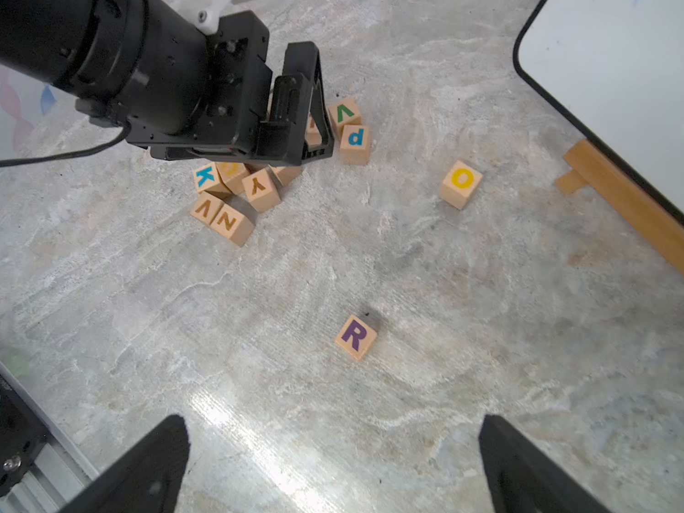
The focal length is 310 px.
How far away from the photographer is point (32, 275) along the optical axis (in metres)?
0.394

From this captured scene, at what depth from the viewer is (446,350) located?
0.296m

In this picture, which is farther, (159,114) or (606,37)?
(606,37)

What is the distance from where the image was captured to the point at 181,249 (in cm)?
36.9

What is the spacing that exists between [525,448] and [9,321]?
0.555 m

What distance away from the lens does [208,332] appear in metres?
0.336

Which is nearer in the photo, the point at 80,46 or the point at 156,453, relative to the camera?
the point at 156,453

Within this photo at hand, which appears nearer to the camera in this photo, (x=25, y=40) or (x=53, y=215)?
(x=25, y=40)

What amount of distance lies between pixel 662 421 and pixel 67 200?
2.267ft

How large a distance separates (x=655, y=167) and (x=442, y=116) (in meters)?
0.197

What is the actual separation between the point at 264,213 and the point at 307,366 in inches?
6.74

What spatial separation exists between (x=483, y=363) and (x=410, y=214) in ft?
0.512

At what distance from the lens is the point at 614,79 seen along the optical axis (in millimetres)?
250

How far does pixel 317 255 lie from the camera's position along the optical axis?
0.341 metres

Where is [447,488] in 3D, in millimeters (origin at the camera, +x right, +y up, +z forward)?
(91, -186, 266)

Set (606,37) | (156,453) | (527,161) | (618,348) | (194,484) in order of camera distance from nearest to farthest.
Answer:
(156,453)
(606,37)
(618,348)
(194,484)
(527,161)

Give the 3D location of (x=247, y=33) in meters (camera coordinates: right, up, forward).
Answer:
(-0.050, 0.109, 0.160)

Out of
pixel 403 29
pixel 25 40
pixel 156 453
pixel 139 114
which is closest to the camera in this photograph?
pixel 156 453

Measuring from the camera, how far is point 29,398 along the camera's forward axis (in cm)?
34.8

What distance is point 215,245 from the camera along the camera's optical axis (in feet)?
1.194

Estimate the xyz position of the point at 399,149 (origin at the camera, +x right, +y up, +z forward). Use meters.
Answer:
(0.067, 0.117, 0.361)

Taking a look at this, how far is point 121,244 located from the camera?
385 mm

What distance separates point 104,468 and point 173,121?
1.135ft
